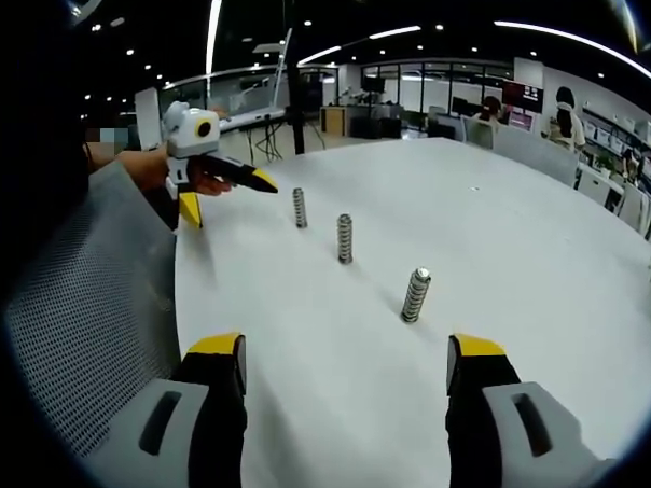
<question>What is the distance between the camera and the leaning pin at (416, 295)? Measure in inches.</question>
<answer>6.6 inches</answer>
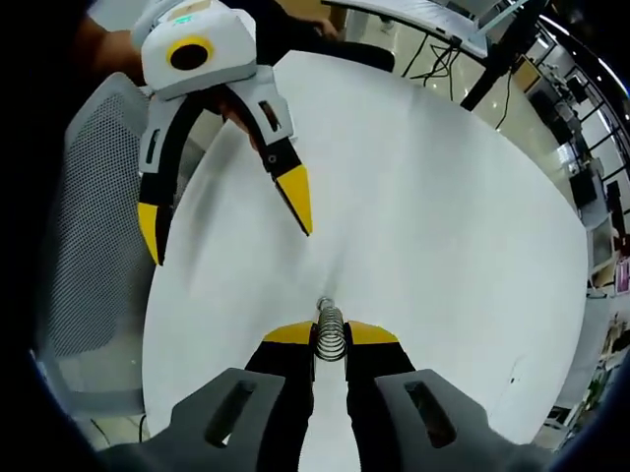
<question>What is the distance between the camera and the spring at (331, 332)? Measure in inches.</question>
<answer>4.1 inches</answer>
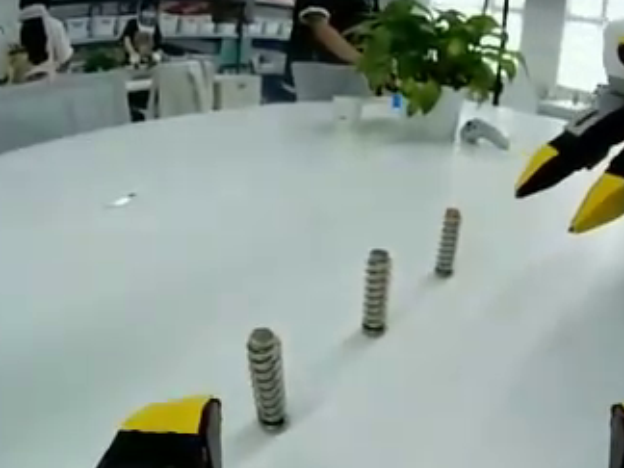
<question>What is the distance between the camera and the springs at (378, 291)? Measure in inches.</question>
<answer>9.7 inches</answer>
